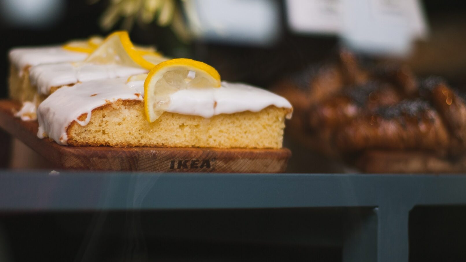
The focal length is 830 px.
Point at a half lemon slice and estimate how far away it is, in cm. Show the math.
Location: (175, 82)
Edges: (143, 99), (209, 65)
Apparent size = sqrt((209 - 143)**2 + (99 - 65)**2) = 74 px
True size ~ 4.3 cm
Distance = focal length * true size / apparent size = 830 * 4.3 / 74 = 48.2 cm
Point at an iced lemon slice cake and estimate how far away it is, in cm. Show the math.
Location: (166, 112)
Edges: (37, 112), (290, 112)
Apparent size = 290 - 37 = 253 px
True size ~ 14.7 cm
Distance = focal length * true size / apparent size = 830 * 14.7 / 253 = 48.2 cm
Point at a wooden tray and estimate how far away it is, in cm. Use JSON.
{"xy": [141, 153], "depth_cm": 47.0}
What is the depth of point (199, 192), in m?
0.451
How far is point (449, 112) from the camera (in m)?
0.620
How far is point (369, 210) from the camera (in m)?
0.518
